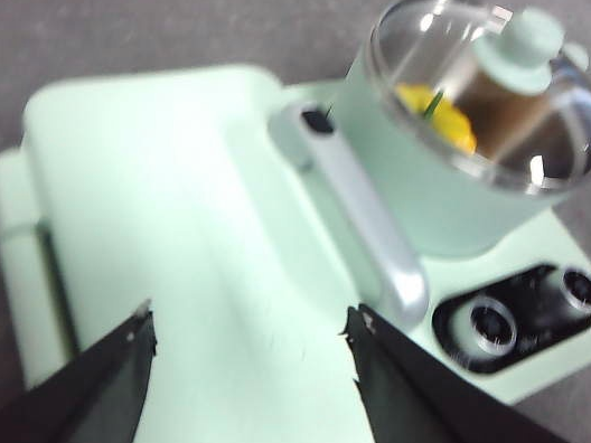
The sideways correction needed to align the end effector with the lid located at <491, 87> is 140 millimeters right.
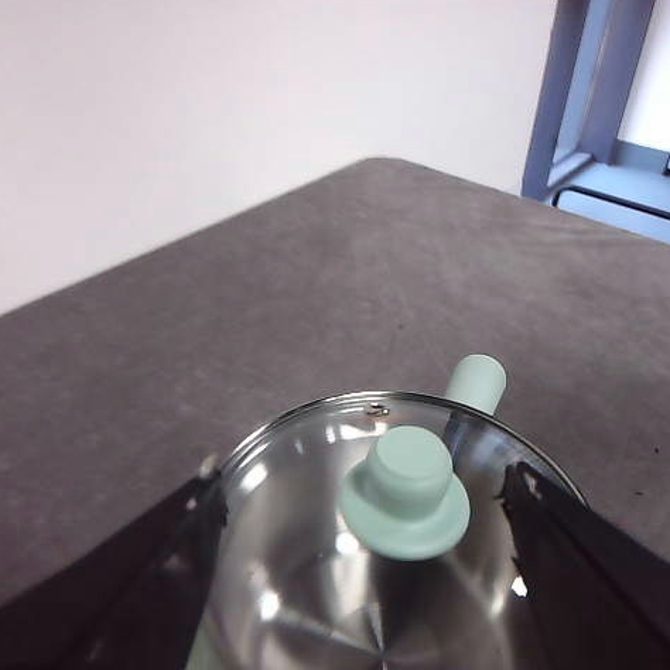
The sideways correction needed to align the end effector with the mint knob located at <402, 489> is 12 millimeters right.
